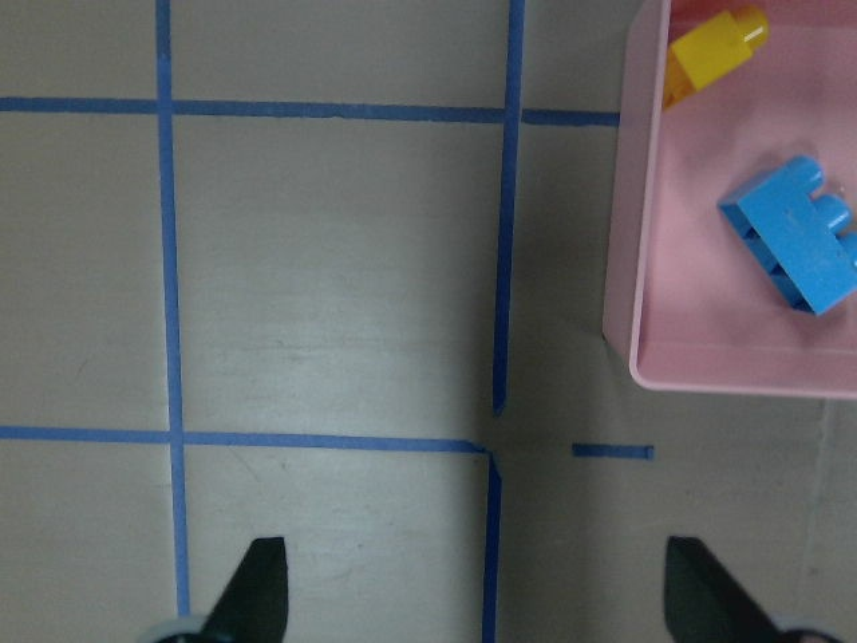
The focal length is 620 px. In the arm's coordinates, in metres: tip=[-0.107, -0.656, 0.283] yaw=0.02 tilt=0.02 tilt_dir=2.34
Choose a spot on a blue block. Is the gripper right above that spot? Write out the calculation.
Blue block: pixel (790, 228)
Spot straight below the gripper: (458, 363)
Gap right in the picture: about 0.212 m
Gap up in the picture: about 0.091 m
Picture right, in the arm's axes = (cos(yaw), sin(yaw)) = (cos(0.02), sin(0.02)) = (1.000, 0.020)
Picture up, in the arm's axes = (-sin(yaw), cos(yaw)) = (-0.020, 1.000)
Move = gap right * picture right + gap up * picture up = 0.212 * (1.000, 0.020) + 0.091 * (-0.020, 1.000) = (0.210, 0.095) m
New position = tip + move = (-0.107, -0.656) + (0.210, 0.095) = (0.103, -0.561) m
Length of the move = sqrt(0.210^2 + 0.095^2) = 0.230 m
Lined up (within 0.02 m)? 0.230 >= 0.02, so no
